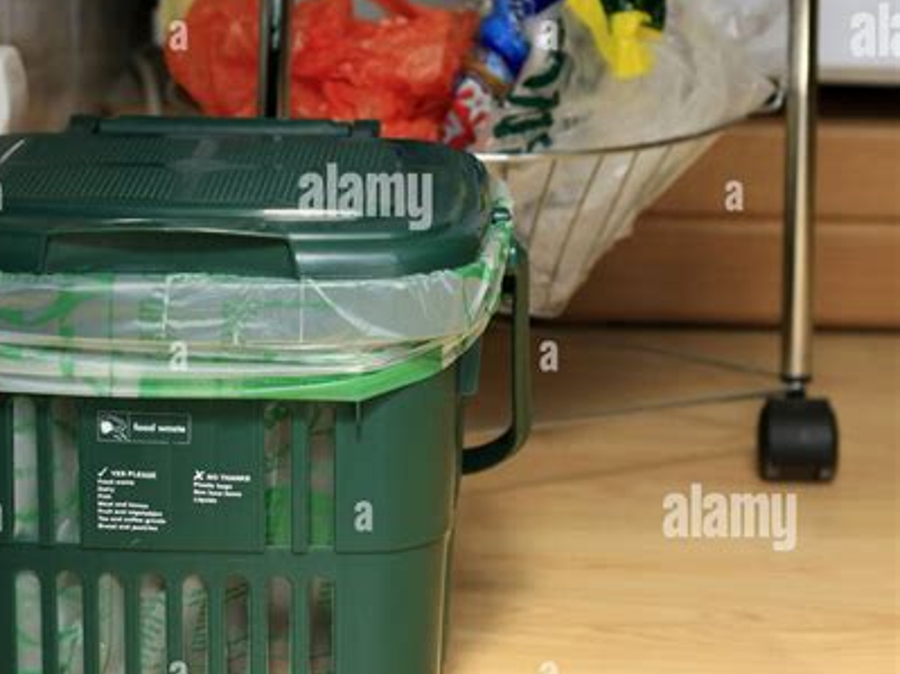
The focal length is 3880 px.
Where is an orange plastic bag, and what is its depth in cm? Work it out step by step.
Pixel: (323, 46)
Endpoints: (188, 23), (459, 68)
Apparent size = √((459 - 188)² + (68 - 23)²) = 275 px
Actual size ≈ 12.8 cm
Depth = focal length · actual size / apparent size = 3880 · 12.8 / 275 = 180.6 cm
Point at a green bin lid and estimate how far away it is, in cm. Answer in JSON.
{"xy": [195, 204], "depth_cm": 145.5}
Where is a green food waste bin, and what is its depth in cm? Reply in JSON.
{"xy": [192, 442], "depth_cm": 146.5}
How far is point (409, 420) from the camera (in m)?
1.467
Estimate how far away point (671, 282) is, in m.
2.075
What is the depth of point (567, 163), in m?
1.800
